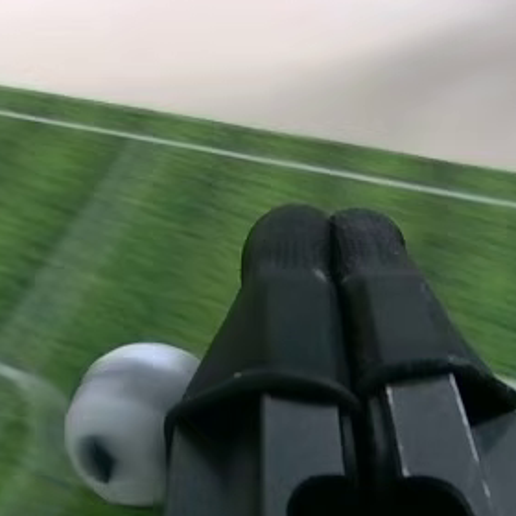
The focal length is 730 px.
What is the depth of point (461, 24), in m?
0.24
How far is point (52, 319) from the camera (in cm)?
14.4
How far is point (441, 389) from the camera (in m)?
0.07
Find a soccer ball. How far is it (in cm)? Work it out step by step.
Pixel: (128, 421)
Edges: (103, 497), (143, 343)
Size in the image = √((143 − 103)² + (497 − 343)²) = 159 px
Physical size ≈ 2.3 cm
Depth = focal length × physical size / size in the image = 730 × 2.3 / 159 = 10.6 cm
